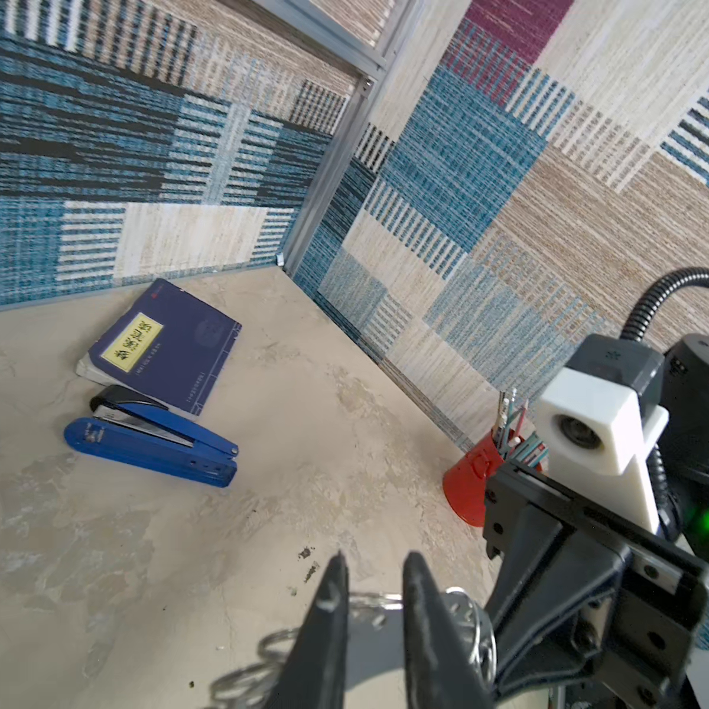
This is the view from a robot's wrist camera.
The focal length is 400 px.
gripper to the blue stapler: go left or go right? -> Should be left.
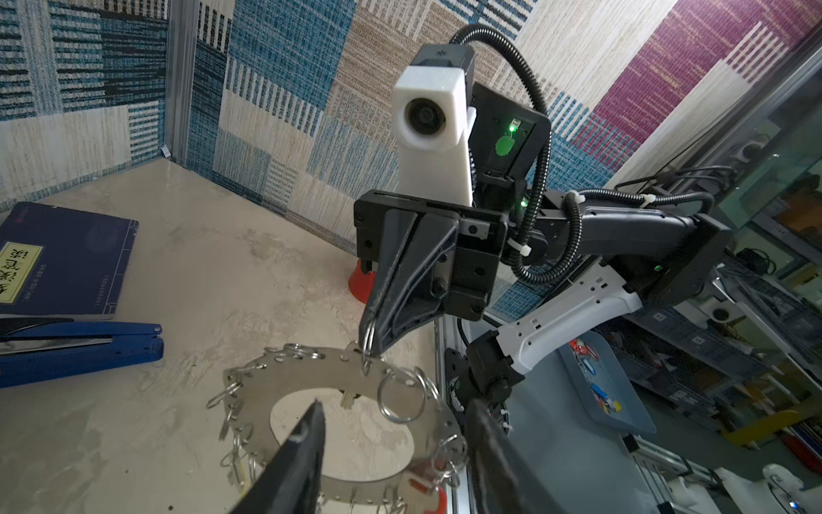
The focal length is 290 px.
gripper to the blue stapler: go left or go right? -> Should be left.
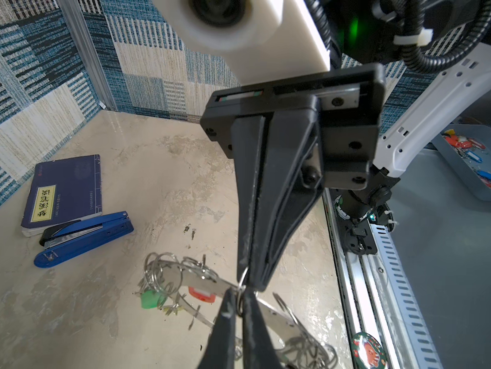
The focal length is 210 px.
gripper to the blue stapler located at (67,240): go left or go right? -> Should be left.
